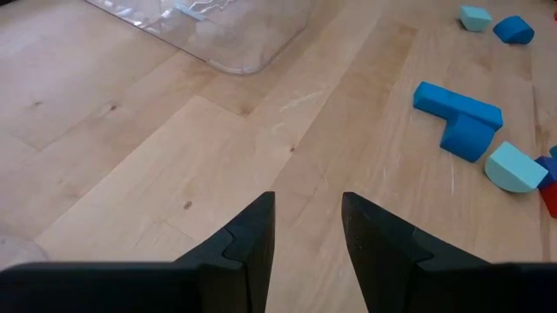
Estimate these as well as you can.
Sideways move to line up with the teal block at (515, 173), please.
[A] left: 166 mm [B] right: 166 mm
B
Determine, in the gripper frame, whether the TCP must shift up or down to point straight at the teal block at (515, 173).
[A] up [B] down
B
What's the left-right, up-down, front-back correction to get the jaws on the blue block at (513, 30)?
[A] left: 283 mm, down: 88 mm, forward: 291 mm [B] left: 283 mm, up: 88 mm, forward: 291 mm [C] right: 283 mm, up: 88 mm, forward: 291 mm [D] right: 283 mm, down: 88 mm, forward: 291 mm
C
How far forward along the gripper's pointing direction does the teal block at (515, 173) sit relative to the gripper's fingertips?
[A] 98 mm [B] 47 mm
A
